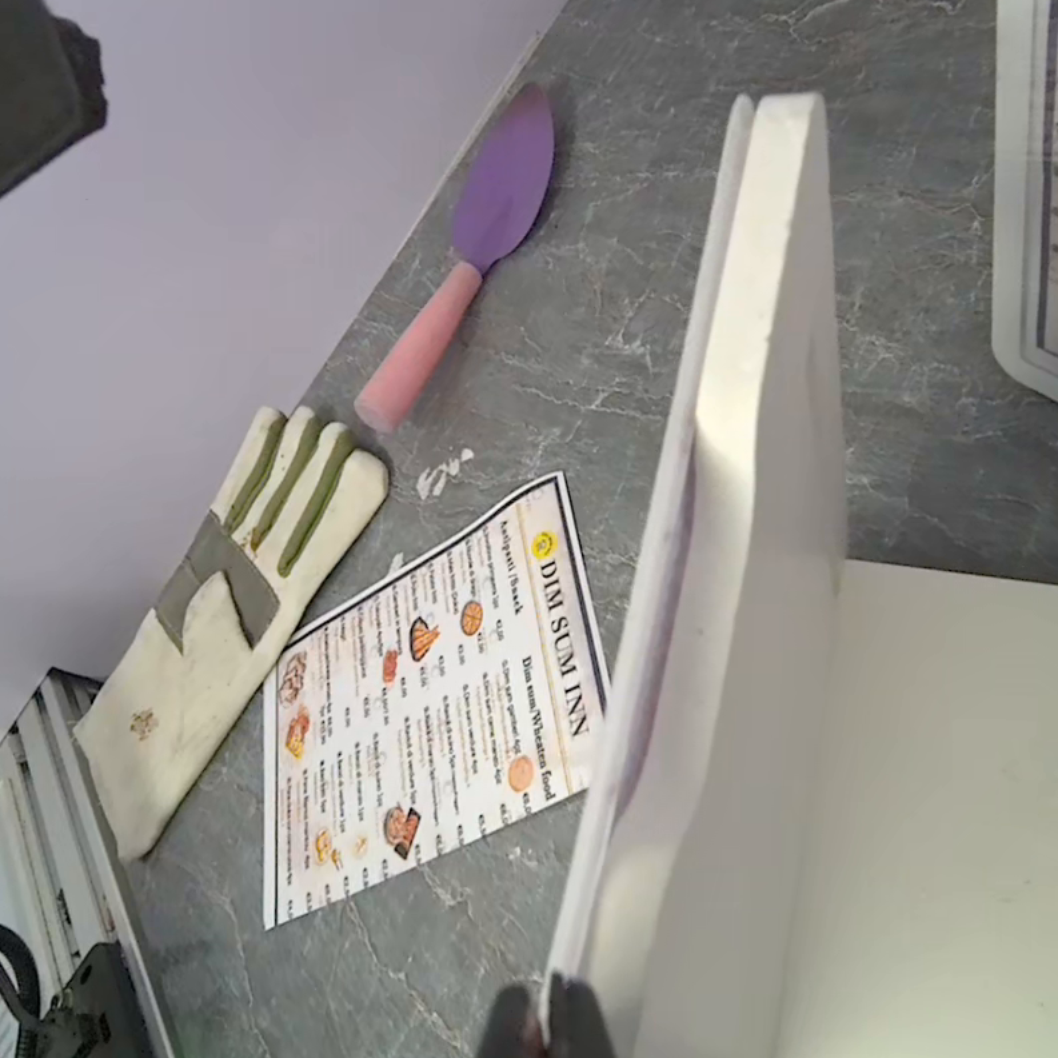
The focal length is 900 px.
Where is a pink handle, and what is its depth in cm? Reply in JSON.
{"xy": [423, 342], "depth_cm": 48.0}
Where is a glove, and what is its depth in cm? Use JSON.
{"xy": [299, 498], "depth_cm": 51.2}
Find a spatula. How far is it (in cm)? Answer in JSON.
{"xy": [512, 164], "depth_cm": 51.1}
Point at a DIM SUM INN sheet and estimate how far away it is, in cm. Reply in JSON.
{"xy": [432, 703], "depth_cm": 41.5}
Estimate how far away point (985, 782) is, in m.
0.27
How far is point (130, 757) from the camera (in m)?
0.53
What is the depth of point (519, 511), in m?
0.42
